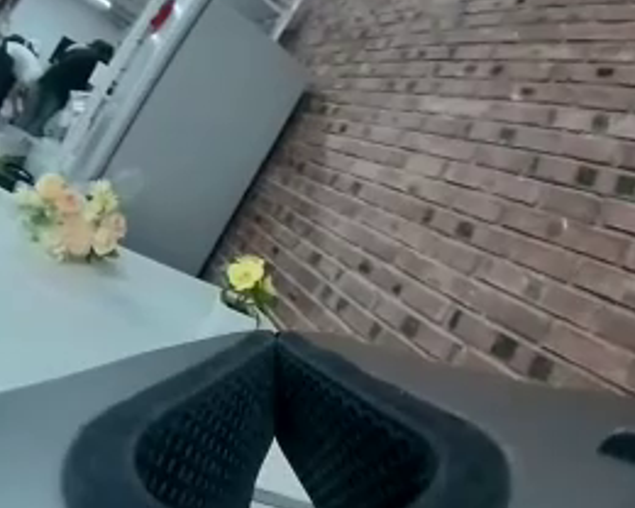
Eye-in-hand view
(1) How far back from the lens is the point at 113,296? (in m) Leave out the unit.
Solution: 0.552
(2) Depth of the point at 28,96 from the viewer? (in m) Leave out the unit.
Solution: 2.670
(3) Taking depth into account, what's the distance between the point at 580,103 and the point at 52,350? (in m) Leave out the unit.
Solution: 0.996
